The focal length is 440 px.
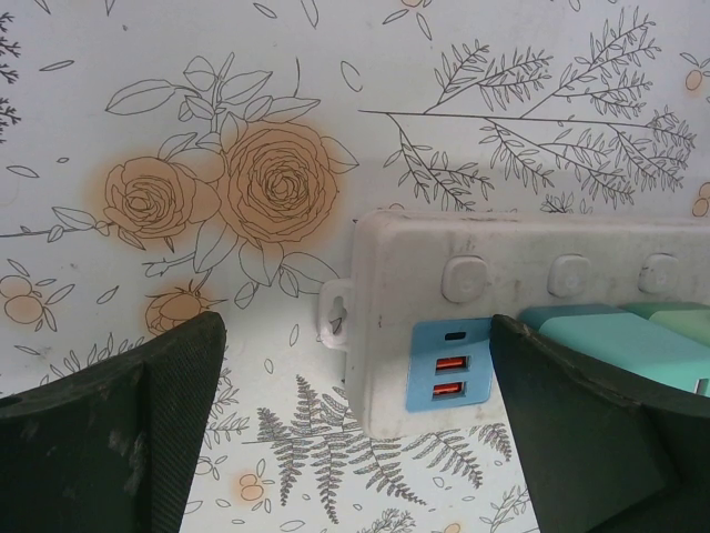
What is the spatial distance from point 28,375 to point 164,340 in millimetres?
67

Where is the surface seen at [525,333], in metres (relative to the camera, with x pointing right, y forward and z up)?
(0.048, 0.118, -0.018)

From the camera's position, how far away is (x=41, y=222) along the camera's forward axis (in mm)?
132

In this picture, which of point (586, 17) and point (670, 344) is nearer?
point (670, 344)

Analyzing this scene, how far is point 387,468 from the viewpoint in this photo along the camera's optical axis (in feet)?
0.638

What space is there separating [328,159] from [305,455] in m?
0.120

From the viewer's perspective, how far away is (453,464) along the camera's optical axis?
0.671 feet

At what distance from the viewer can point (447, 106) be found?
0.157 m

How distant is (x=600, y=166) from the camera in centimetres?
18.2

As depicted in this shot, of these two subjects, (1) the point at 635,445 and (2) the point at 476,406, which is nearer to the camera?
(1) the point at 635,445

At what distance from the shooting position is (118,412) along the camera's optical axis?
8.4 cm

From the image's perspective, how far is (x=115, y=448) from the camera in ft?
0.275

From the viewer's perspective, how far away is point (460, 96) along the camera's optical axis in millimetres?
157

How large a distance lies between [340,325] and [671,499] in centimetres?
11.8

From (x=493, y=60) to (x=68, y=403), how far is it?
163 millimetres

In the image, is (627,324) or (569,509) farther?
(627,324)

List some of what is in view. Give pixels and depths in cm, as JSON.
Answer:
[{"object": "blue USB panel", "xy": [447, 364], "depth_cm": 15.2}]

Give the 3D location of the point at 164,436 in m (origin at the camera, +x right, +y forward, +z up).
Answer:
(-0.045, 0.104, -0.041)
